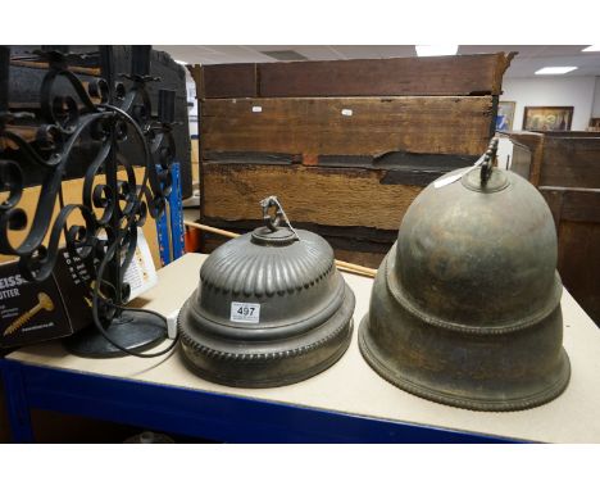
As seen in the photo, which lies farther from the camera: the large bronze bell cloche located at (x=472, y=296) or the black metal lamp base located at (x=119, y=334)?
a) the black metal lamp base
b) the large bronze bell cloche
a
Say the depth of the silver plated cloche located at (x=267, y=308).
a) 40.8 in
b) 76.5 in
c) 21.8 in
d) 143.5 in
a
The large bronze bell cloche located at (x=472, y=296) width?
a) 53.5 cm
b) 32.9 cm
b
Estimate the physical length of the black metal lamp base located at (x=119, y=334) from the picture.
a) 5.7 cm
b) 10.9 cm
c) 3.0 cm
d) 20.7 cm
d
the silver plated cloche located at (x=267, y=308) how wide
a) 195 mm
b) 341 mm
b
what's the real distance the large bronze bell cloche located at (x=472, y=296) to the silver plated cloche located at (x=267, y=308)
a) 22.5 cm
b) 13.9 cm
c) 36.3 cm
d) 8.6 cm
c
